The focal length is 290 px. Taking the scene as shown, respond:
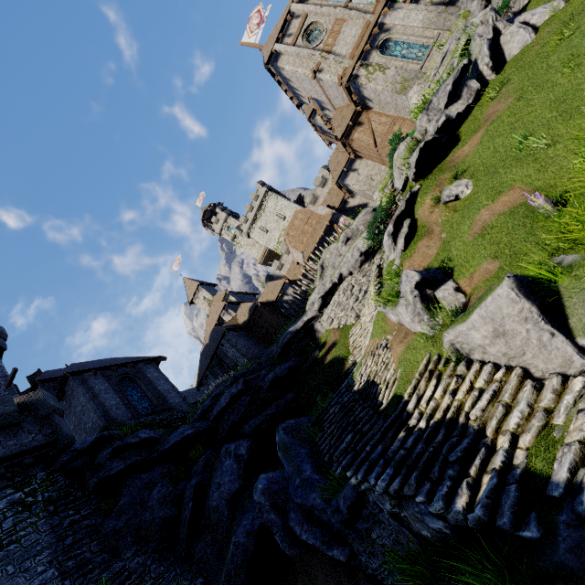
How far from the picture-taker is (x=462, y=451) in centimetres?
558

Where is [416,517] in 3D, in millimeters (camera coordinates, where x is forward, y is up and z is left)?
(5664, -4363, -2398)

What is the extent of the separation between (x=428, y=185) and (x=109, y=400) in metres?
21.7

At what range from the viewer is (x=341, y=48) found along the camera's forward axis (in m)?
23.8

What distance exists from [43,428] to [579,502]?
2049cm

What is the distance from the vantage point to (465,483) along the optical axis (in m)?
4.94

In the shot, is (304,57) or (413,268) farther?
(304,57)

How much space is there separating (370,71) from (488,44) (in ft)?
41.8

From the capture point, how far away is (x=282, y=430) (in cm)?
1302

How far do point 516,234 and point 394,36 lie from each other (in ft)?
74.4

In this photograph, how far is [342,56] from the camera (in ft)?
78.0

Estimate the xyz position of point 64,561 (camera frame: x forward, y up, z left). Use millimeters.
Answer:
(11297, -10397, 8808)

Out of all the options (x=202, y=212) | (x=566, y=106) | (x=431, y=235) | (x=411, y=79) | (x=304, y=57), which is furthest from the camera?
(x=202, y=212)

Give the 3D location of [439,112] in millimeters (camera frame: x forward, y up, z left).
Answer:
(12805, 7863, -6422)

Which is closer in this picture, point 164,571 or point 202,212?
point 164,571

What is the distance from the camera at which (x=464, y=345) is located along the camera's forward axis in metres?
7.16

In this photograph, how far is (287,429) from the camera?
13.2m

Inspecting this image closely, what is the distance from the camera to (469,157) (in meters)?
11.2

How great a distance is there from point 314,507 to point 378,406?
3692 millimetres

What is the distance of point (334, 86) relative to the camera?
82.9ft

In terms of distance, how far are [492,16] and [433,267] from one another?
35.1ft

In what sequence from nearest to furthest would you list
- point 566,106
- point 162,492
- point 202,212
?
point 566,106
point 162,492
point 202,212

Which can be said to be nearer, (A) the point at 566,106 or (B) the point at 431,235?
(A) the point at 566,106
